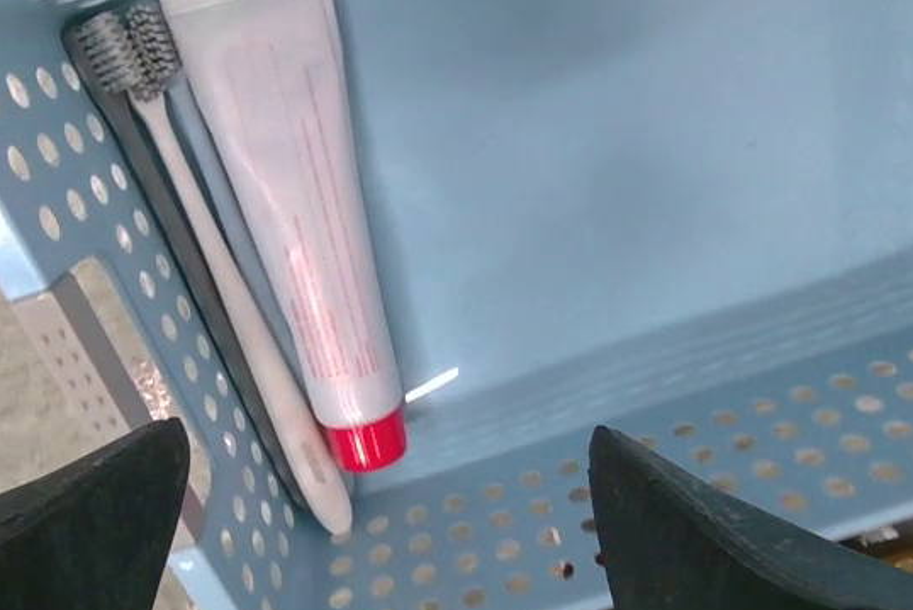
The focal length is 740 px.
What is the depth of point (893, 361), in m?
0.261
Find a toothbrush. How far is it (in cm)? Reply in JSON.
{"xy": [134, 53], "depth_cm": 20.6}
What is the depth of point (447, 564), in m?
0.249
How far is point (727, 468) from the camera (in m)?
0.246
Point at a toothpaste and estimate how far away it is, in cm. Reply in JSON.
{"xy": [250, 19], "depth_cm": 21.1}
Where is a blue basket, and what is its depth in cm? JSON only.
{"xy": [754, 240], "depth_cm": 26.1}
